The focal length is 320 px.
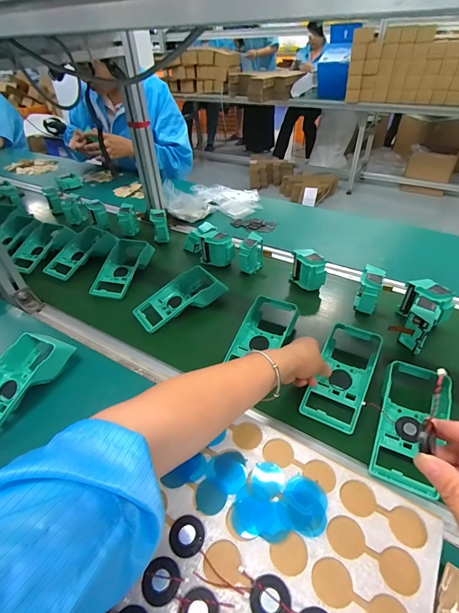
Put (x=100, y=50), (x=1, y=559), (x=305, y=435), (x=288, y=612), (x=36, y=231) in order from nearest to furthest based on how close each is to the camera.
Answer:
(x=1, y=559) → (x=288, y=612) → (x=305, y=435) → (x=100, y=50) → (x=36, y=231)

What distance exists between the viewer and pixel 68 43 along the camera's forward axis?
66.6 centimetres

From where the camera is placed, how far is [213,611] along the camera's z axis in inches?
10.15

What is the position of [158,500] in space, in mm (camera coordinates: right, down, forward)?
(-53, 147, 235)

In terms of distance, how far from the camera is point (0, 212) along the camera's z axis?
1.170 metres

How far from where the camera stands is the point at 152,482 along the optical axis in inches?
9.16

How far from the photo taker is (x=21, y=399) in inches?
19.91

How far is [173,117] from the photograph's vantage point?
137.2 centimetres

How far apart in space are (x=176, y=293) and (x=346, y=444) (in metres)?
0.450

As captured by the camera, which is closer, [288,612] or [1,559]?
[1,559]

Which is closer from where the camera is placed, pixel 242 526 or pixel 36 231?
pixel 242 526

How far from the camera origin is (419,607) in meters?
0.256

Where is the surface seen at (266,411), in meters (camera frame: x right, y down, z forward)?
(0.058, 0.162, 0.484)

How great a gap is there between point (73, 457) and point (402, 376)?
0.475 m

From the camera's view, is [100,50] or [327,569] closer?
[327,569]

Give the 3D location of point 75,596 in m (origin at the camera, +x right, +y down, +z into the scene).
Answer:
(-0.089, 0.169, 0.178)

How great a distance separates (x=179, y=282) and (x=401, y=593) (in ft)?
1.967

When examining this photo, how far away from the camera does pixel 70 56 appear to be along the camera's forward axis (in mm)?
681

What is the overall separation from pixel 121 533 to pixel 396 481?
0.335 m

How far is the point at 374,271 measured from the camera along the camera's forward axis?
2.100 ft

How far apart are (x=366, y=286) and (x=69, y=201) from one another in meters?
0.949

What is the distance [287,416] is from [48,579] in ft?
1.175

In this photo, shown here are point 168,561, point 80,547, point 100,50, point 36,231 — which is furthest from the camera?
point 36,231
